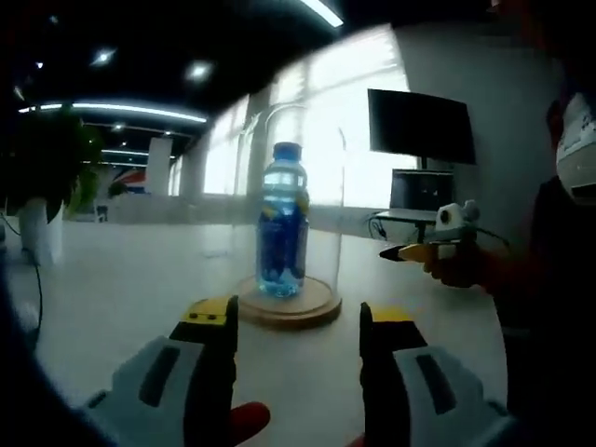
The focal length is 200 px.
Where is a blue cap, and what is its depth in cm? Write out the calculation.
Position in the image: (289, 151)
Edge pixels: (273, 151), (301, 151)
Size in the image = 301 - 273 = 28 px
Physical size ≈ 3.8 cm
Distance from the camera = focal length * physical size / size in the image = 200 * 3.8 / 28 = 27.1 cm
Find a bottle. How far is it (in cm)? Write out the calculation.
Position in the image: (282, 228)
Edge pixels: (259, 218), (307, 220)
Size in the image = sqrt((307 - 259)^2 + (220 - 218)^2) = 48 px
Physical size ≈ 6.2 cm
Distance from the camera = focal length * physical size / size in the image = 200 * 6.2 / 48 = 25.8 cm
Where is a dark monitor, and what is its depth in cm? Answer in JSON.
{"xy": [416, 125], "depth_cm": 84.7}
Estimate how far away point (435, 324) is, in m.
0.19
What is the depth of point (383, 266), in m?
0.49
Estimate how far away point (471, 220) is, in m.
0.27
